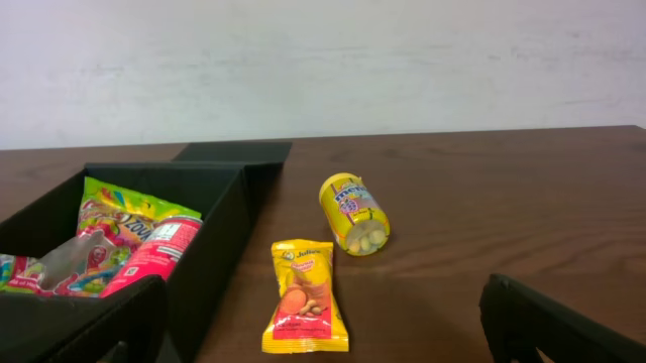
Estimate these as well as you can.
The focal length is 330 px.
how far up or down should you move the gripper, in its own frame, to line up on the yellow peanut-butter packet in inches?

down 5.3 inches

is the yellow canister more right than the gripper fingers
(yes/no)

yes

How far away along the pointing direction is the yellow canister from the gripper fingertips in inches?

about 7.8 inches

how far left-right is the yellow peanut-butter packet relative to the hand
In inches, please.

left 0.4 inches

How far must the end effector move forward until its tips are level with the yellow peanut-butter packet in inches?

about 4.2 inches

